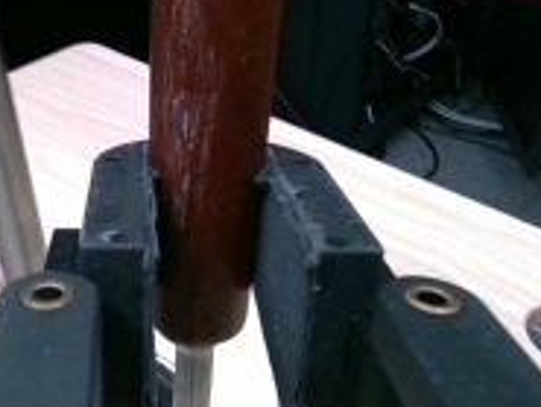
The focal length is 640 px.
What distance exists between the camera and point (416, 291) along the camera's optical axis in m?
0.076

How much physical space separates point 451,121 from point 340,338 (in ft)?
6.148

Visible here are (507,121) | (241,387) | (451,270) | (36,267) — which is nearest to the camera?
(36,267)

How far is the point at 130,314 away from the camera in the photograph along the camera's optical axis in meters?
0.075

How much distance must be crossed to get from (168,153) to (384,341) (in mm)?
37

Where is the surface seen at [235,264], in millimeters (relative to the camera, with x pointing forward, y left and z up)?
(96, 5, -9)

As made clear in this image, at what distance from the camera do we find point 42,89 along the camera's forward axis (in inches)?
24.36

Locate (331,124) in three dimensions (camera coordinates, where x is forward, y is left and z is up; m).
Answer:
(1.585, -0.141, 0.193)

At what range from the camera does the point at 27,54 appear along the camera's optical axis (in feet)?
4.282

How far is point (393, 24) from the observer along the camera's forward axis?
1629 mm

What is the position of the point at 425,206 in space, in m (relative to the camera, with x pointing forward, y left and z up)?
(0.507, -0.111, -0.001)

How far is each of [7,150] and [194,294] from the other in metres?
0.140

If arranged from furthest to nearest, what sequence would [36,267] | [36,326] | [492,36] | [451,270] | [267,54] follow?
[492,36]
[451,270]
[36,267]
[267,54]
[36,326]

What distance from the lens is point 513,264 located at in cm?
46.6

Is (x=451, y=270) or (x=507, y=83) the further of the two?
(x=507, y=83)

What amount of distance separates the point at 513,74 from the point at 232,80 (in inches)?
66.09

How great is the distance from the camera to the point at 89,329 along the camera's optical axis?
0.205ft

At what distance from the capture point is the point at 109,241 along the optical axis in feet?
0.239

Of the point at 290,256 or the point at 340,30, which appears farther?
the point at 340,30

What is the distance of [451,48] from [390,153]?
0.328 meters

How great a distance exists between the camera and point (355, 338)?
0.258ft

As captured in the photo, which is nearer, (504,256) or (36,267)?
(36,267)

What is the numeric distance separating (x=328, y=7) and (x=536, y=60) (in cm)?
45.0
